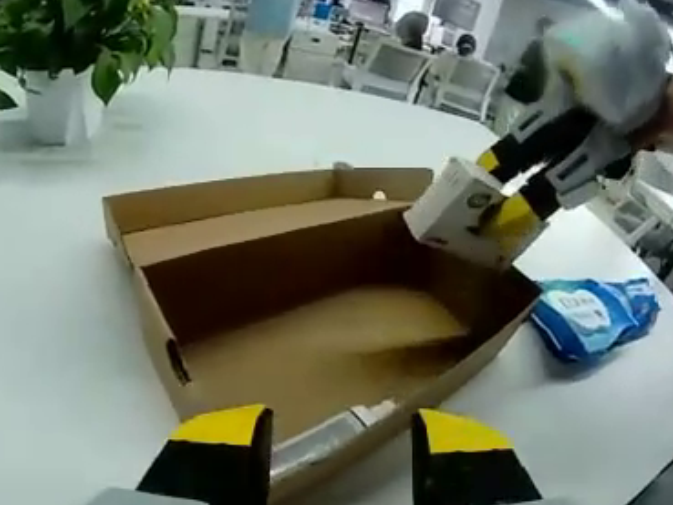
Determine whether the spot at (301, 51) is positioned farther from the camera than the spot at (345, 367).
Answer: Yes.
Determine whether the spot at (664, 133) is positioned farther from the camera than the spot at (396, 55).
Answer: No.
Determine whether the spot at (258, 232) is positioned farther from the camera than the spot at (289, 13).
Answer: No.
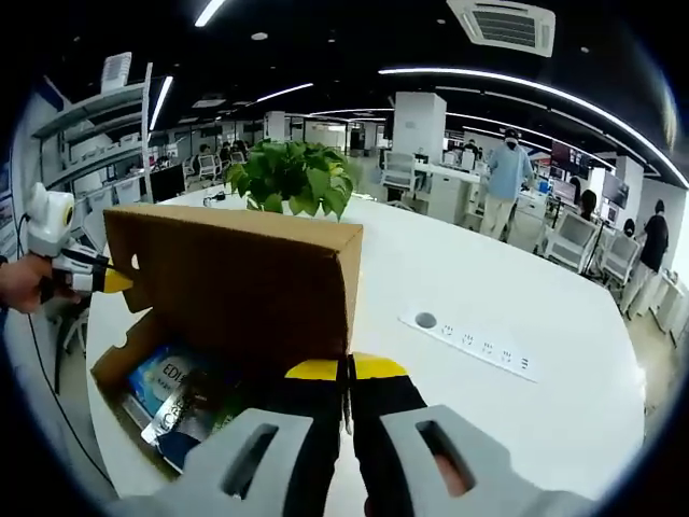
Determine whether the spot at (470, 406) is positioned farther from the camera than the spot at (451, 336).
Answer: No.
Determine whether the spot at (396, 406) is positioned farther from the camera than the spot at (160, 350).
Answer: No.
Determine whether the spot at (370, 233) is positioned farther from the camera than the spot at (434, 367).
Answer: Yes.
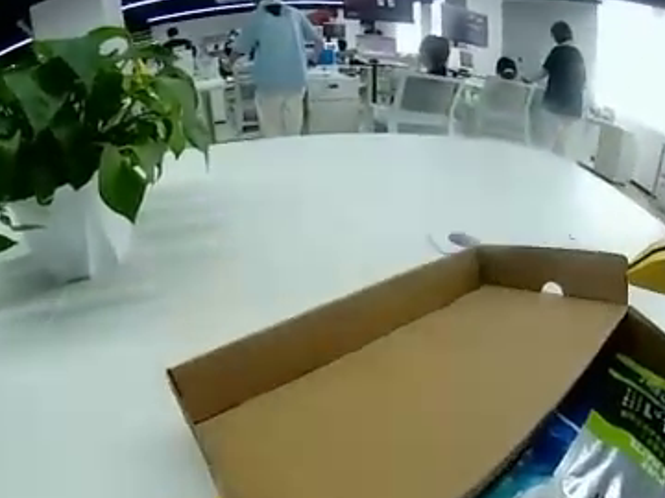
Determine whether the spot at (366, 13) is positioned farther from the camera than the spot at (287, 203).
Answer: Yes.
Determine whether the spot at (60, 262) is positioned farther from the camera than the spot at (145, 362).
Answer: Yes.
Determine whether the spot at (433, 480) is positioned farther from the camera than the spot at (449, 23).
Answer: No.
